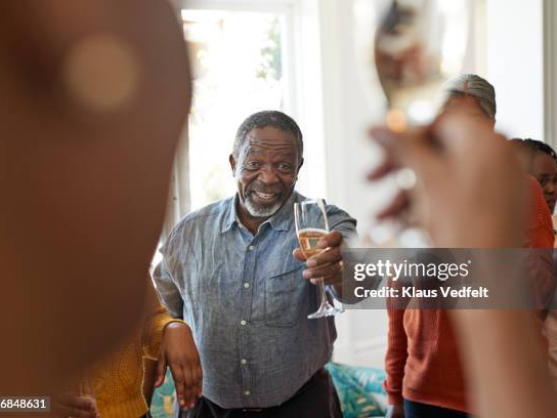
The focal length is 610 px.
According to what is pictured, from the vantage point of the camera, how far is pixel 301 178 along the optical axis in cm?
385

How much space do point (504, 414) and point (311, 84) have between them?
3.44 metres

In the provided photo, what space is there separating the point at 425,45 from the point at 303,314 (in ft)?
3.72

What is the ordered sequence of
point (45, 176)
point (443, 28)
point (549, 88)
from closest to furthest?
point (45, 176), point (443, 28), point (549, 88)

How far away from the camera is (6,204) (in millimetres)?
257

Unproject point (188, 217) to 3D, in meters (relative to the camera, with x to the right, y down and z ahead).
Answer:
(-0.26, 0.03, 1.79)

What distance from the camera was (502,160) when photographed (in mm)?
351

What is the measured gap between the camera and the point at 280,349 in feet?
5.14

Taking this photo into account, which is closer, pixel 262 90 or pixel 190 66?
pixel 190 66

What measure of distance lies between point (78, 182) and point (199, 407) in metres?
1.47

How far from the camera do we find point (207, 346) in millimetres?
1600

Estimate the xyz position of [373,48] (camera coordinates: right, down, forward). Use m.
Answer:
(0.08, -0.14, 0.54)

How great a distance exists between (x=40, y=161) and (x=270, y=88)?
145 inches

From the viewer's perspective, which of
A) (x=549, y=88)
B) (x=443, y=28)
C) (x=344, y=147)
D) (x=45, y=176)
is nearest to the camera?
(x=45, y=176)

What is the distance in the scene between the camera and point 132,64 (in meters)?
0.27

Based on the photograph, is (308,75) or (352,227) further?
(308,75)

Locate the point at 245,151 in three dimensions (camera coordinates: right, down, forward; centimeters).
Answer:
(-9, -16, 172)

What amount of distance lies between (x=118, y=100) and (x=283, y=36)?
3691mm

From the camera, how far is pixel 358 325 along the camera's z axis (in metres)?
3.63

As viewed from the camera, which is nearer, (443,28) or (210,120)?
(443,28)

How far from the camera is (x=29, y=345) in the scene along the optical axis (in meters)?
0.27

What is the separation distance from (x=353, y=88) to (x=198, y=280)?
2.18 meters

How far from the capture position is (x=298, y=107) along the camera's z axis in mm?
3837
